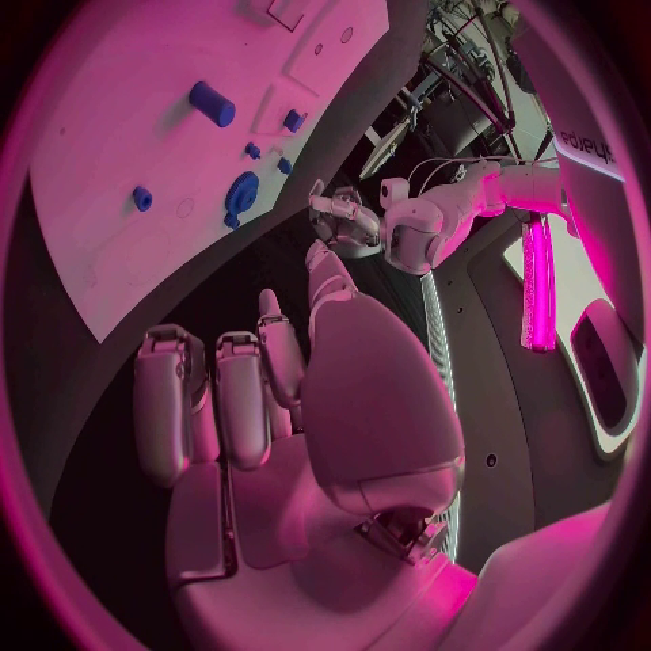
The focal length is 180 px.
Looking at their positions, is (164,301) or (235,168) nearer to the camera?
(235,168)

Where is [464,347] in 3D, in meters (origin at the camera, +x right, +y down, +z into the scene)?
(1.371, 0.168, 1.418)

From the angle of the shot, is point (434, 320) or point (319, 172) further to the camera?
point (434, 320)

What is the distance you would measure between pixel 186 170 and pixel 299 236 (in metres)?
0.913

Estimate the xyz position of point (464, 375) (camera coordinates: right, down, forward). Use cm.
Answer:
(126.5, 34.6, 129.0)

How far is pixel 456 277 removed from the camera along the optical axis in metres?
1.964

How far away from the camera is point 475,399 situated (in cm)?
110.0

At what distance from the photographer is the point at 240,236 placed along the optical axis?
0.365 m

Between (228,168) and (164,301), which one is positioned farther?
(164,301)

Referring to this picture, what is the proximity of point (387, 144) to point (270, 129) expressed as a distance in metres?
1.484

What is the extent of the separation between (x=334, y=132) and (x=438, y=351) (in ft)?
6.152

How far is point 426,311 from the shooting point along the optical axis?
213.9 cm

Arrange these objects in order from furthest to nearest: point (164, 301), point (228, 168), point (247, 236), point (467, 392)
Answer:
1. point (467, 392)
2. point (247, 236)
3. point (164, 301)
4. point (228, 168)

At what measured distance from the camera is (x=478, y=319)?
142.0cm

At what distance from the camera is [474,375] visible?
3.970 feet

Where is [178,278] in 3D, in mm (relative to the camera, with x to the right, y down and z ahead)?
(-231, -61, 241)

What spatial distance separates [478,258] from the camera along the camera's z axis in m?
1.763

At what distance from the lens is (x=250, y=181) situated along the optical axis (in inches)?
8.69

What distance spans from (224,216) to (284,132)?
136 mm

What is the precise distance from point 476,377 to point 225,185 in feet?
5.929

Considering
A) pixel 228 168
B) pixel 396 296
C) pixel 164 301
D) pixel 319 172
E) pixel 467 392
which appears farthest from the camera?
pixel 396 296

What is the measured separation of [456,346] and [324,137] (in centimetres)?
184.7

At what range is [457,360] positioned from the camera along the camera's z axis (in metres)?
1.420
